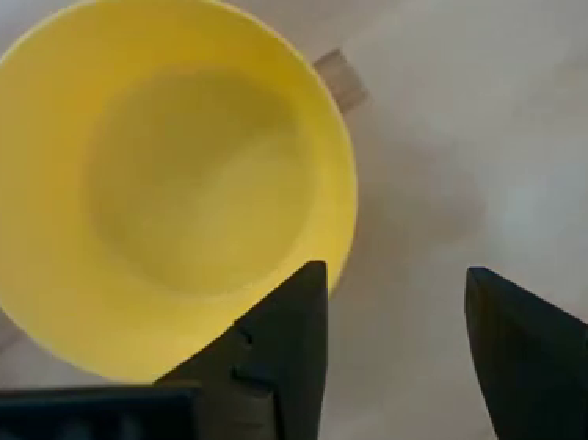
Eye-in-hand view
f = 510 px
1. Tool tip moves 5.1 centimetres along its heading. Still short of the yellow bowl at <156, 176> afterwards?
yes
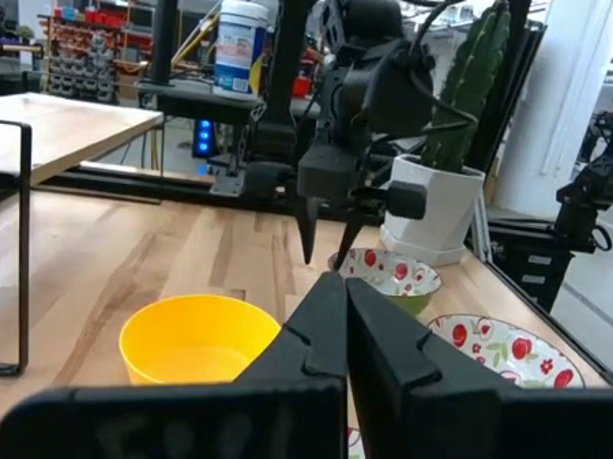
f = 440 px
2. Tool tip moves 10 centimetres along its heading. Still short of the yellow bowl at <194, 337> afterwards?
yes
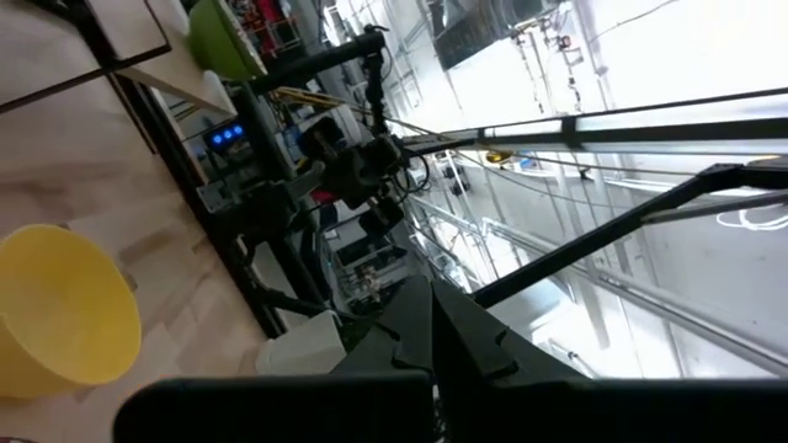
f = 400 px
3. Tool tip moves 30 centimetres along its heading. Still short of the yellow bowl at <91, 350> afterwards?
no
